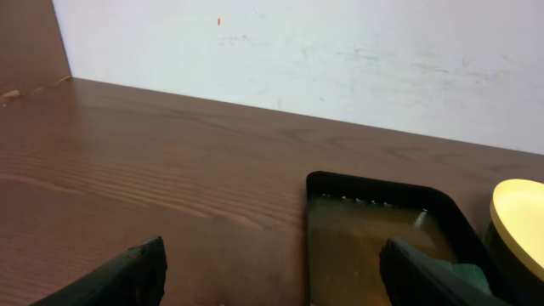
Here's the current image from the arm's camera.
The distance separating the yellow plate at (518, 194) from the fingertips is 428mm.
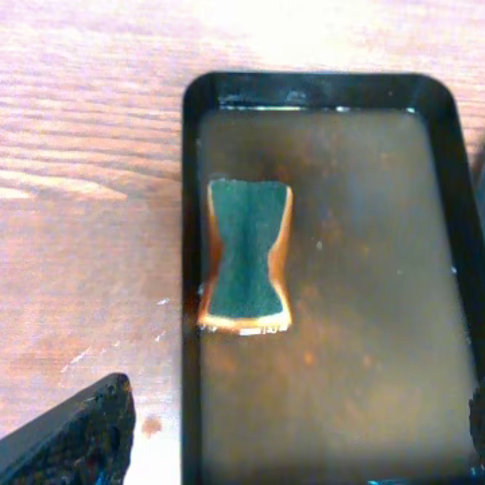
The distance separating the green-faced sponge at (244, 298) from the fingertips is 160mm.
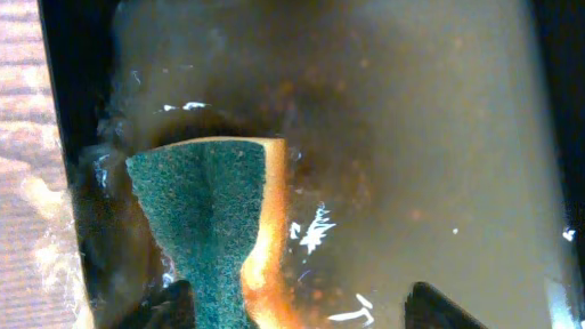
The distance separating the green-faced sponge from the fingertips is 49mm.
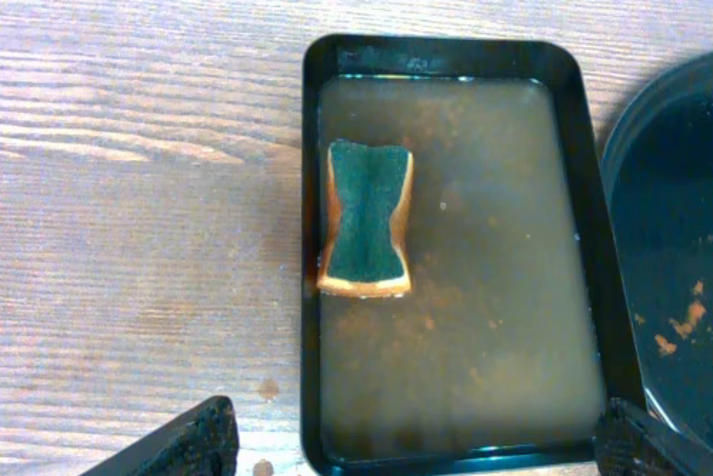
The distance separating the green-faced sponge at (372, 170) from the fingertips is 206mm.
